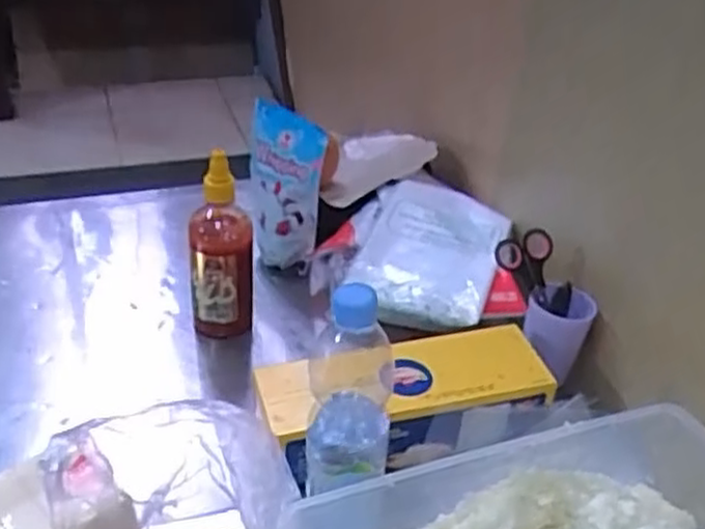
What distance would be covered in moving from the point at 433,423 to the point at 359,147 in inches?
22.00

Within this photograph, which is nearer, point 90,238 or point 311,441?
point 311,441

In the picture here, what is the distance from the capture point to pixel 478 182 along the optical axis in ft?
3.503

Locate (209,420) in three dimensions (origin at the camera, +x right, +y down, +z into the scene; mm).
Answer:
(-114, 125, 621)

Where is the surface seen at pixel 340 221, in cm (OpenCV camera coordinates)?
(-1.5, -5.6, 100.4)

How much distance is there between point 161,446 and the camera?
61.5 centimetres

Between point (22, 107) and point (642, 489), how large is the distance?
6.272ft

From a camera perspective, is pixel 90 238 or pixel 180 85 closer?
pixel 90 238

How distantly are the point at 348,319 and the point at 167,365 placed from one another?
35.5cm

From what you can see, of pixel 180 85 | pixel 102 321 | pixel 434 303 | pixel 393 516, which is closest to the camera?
pixel 393 516

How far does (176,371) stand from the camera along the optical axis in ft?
2.728

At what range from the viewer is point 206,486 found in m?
0.679

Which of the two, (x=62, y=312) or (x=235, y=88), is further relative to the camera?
(x=235, y=88)

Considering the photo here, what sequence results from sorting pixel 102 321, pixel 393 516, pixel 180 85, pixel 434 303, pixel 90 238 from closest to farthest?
pixel 393 516 < pixel 434 303 < pixel 102 321 < pixel 90 238 < pixel 180 85

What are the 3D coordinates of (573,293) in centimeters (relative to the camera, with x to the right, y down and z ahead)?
(23.4, 3.0, 81.4)

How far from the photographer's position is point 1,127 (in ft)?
5.966

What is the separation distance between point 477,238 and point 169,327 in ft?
1.245

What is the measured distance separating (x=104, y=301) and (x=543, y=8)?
2.045 ft

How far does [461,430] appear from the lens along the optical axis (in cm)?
73.0

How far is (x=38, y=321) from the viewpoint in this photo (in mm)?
891

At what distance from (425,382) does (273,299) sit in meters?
0.300

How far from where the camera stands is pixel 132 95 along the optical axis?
217.8 centimetres

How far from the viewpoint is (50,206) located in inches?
42.91
